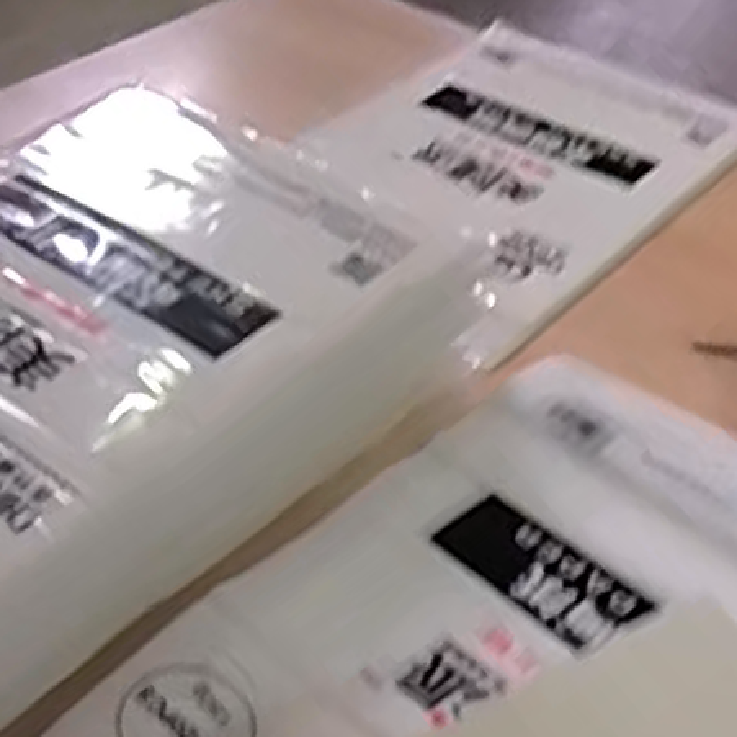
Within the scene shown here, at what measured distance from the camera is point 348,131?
1.308m

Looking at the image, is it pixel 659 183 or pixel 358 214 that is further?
pixel 659 183

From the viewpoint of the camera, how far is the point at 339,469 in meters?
0.870

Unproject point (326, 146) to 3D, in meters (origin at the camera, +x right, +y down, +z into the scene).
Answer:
(-0.047, -0.231, 1.269)

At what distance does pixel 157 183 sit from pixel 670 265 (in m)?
0.495

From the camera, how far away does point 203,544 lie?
31.17 inches

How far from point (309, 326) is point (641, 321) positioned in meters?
0.423

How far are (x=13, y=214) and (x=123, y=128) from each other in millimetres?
202

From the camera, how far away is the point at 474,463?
0.833 meters

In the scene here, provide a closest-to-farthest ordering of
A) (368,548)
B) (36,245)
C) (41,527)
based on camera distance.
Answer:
(41,527), (368,548), (36,245)

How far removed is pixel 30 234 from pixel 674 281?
0.615 meters

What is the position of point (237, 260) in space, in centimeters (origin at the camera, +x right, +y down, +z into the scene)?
(-9.7, -7.9, 87.0)

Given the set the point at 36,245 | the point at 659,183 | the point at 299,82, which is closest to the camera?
the point at 36,245

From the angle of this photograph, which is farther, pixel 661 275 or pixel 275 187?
pixel 661 275

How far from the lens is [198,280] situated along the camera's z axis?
2.679 feet

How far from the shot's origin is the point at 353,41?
1.663 metres

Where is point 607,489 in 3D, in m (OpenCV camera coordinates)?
(0.164, 0.085, 0.832)

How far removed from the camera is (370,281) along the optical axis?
0.861m

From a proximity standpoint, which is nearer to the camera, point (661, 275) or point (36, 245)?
point (36, 245)

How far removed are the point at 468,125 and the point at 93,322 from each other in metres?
0.653

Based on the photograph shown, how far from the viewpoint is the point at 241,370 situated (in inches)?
30.48

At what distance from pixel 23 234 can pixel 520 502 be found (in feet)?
1.336

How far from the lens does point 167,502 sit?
26.56 inches
